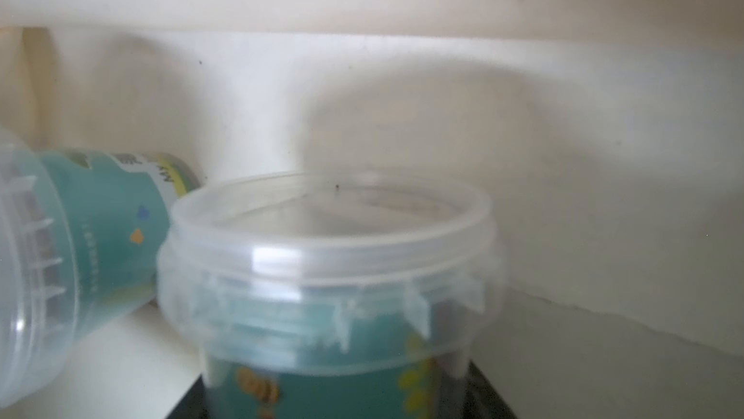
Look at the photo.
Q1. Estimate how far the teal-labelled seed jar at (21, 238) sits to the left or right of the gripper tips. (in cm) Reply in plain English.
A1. To line the gripper up with the teal-labelled seed jar at (21, 238), it needs to move 8.5 centimeters to the left.

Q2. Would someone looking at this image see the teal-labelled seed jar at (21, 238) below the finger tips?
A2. No.

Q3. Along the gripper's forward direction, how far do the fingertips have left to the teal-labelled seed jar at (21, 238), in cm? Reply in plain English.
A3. The gripper's remaining advance to be level with the teal-labelled seed jar at (21, 238) is 0.6 centimeters.

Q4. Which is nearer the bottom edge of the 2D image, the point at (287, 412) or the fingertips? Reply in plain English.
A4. The point at (287, 412) is closer to the bottom edge than the fingertips.

